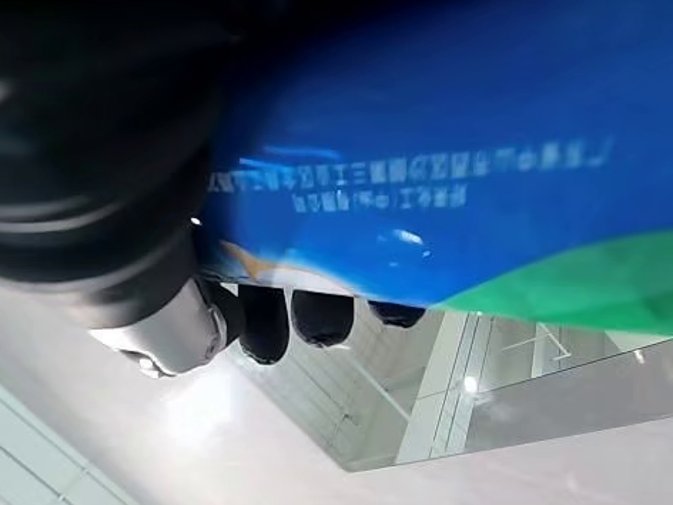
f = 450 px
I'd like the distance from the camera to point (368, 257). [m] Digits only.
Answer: 0.079
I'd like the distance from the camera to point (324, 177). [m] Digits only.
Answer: 0.075
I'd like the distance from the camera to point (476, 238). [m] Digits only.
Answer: 0.069
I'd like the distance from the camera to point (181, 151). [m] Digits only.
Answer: 0.071
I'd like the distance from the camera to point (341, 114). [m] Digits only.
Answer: 0.070
